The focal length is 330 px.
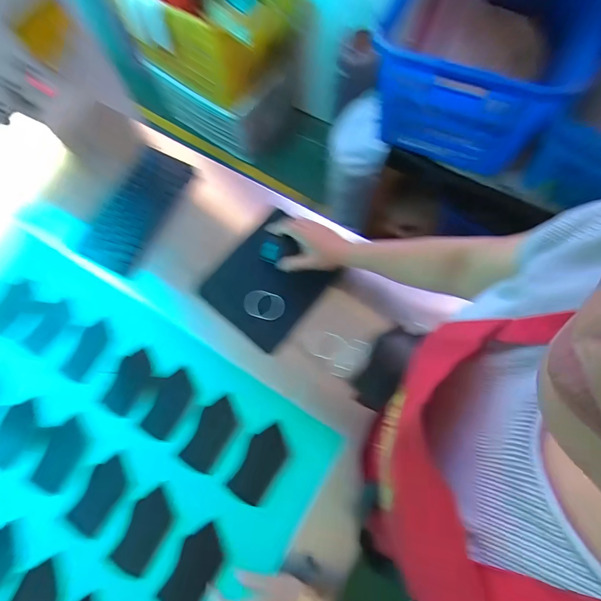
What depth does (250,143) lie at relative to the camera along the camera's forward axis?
5.339 ft

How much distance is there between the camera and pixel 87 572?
527 millimetres

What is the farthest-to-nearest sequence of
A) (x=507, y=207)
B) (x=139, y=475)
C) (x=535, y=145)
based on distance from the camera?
(x=507, y=207), (x=535, y=145), (x=139, y=475)

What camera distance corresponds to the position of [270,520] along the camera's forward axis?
535 millimetres

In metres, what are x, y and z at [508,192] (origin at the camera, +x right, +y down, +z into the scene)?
(0.528, -0.274, 0.837)

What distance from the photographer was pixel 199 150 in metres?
1.814

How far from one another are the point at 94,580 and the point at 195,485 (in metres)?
0.198

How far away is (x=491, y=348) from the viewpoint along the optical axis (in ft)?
0.820

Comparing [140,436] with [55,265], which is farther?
[55,265]

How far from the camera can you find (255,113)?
1.472 metres

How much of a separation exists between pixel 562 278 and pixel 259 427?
49.4cm

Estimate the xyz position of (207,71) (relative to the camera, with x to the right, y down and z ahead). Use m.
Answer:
(-0.399, -0.979, 1.406)

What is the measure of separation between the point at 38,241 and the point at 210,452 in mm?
557

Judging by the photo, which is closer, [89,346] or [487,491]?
[487,491]

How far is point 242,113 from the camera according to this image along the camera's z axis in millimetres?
1460

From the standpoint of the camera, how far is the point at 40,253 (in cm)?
68.0

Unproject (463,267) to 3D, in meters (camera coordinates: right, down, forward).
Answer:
(0.224, -0.046, 0.453)

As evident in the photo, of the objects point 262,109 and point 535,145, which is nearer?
point 535,145

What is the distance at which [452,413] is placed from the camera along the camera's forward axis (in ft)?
0.826

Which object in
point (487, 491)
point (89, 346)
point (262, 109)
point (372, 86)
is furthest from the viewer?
point (262, 109)

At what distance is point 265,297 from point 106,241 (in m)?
0.345

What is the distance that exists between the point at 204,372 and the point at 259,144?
137.4 cm

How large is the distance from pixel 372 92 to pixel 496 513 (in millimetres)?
1383
